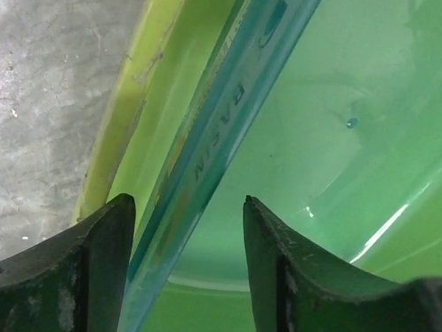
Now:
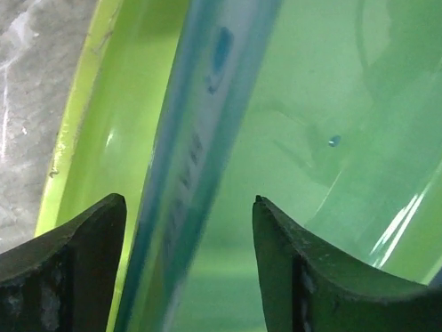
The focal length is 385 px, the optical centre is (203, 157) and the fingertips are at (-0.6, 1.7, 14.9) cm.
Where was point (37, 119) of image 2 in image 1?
[29, 99]
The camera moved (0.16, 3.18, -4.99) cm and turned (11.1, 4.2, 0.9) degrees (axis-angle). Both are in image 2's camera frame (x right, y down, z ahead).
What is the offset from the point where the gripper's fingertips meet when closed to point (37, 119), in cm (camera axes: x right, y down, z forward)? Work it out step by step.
Match in image 1: (29, 99)
Lens distortion: small
Without the rotation = (29, 99) rotated by (-11.1, -4.2, -0.9) degrees = (-5, 176)
Parallax in y = 176 - 119 = 57 px
Pixels from centre = 176 - 157 = 19 px
Depth = (focal length · move down - pixels from centre · move ahead) / parallax = (385 · 3.18 - 19 · (-4.99)) / 57 = (1224.3 - (-94.81)) / 57 = 1319.11 / 57 = 23.1 cm
Right of the camera = (x - centre x) · depth / focal length = (37 - 203) · 23.1 / 385 = -10.0 cm
Down from the camera = (y - centre y) · depth / focal length = (119 - 157) · 23.1 / 385 = -2.3 cm
From the fingertips = (right, down, depth) - fingertips = (-10.0, -2.3, 23.1) - (-0.6, 1.7, 14.9) = (-9.4, -4.0, 8.2) cm
Between the fingers? no
